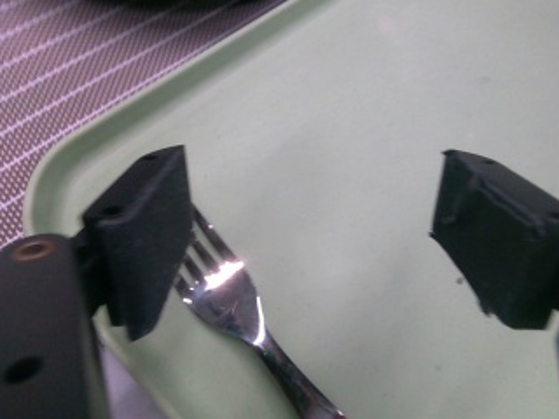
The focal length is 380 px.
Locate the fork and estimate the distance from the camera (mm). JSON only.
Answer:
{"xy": [231, 292], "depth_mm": 140}

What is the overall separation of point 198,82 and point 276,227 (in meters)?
0.070

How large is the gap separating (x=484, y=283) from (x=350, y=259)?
0.069 metres

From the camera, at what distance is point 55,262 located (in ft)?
0.236

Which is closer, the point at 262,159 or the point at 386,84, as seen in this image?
the point at 262,159

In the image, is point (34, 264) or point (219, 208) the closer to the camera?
point (34, 264)

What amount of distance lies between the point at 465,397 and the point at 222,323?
3.87 inches

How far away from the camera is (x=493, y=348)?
0.153 meters

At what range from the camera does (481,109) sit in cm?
19.1

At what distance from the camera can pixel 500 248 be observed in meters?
0.081

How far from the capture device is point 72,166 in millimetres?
141

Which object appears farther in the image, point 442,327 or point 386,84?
point 386,84

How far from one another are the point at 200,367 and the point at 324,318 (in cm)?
4.8

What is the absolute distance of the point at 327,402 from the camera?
135mm

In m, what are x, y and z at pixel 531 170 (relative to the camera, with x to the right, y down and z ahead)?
(0.126, -0.020, 0.185)

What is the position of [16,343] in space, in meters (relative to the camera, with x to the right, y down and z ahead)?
(-0.039, 0.020, 0.056)

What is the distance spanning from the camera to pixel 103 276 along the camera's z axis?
0.082 m

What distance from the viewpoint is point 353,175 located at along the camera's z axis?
16.5cm
